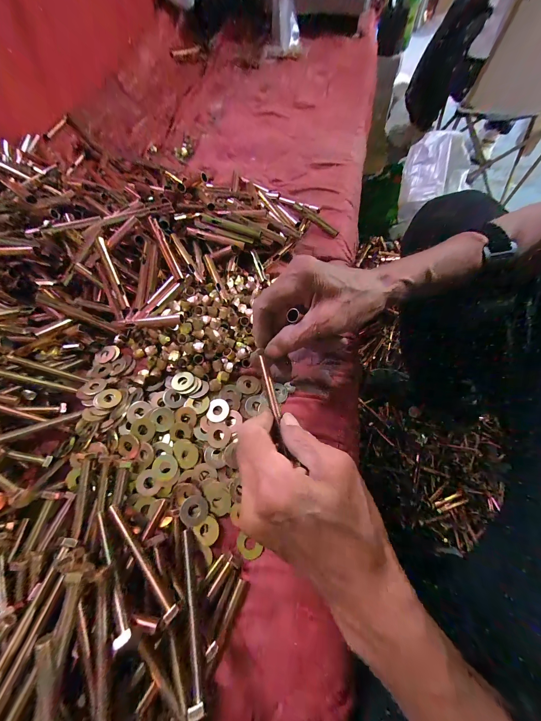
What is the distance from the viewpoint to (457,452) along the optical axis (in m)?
0.60

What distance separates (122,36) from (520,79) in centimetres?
111.2

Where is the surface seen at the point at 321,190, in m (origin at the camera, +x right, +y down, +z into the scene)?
(0.089, -0.294, 0.439)

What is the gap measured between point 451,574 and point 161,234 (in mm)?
788

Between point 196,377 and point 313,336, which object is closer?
point 313,336

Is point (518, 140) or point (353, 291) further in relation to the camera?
point (518, 140)

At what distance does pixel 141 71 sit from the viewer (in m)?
0.61

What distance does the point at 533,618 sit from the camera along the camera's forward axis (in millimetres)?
439

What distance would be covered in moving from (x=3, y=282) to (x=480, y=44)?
1.35m

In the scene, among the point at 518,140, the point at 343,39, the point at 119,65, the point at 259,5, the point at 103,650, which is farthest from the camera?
the point at 518,140

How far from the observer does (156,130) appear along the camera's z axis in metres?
0.70

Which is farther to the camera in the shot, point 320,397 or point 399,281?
point 320,397

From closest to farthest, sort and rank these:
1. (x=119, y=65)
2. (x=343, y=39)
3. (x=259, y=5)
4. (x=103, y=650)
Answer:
(x=103, y=650), (x=119, y=65), (x=343, y=39), (x=259, y=5)

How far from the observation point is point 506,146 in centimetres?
110.1

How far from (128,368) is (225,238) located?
21.2cm

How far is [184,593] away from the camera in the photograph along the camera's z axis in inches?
8.03

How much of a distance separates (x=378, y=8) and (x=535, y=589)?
8.412 ft

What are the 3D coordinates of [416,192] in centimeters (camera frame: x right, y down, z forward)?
(38.6, -44.5, 67.2)

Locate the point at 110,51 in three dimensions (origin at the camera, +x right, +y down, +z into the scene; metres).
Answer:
(-0.368, -0.711, 0.584)

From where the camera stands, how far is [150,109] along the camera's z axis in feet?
2.19

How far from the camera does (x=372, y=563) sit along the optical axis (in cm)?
14.5

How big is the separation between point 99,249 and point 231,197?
0.21 m

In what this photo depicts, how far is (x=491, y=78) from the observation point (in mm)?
756
